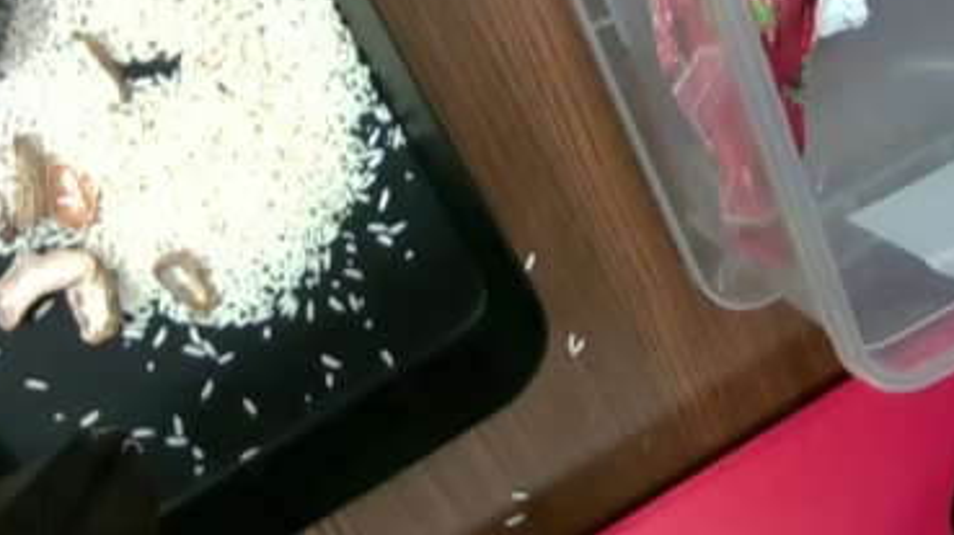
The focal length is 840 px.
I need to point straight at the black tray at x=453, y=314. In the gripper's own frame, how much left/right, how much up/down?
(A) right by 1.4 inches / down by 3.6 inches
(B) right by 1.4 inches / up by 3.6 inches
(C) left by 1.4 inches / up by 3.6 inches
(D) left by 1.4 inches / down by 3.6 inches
(D) left by 1.4 inches / down by 3.6 inches
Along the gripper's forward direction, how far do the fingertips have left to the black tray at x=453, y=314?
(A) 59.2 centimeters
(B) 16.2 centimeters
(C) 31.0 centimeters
(B) 16.2 centimeters
